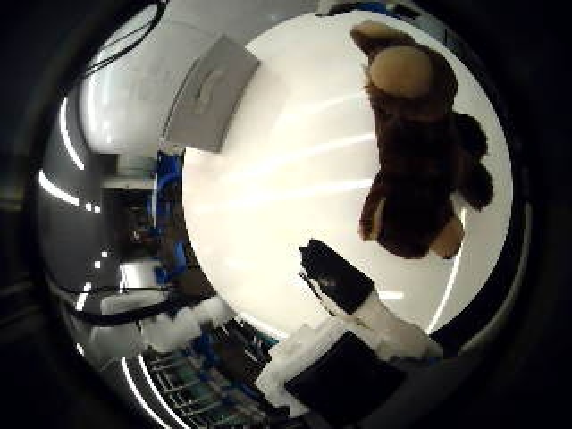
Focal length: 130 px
In the comparison between the point at 229,301 and the point at 320,138, the closer to the camera is the point at 320,138.
From the lens, the point at 338,172 is about 0.169 m away.
Between the point at 170,149 and the point at 320,138, the distance is 4.366 m.
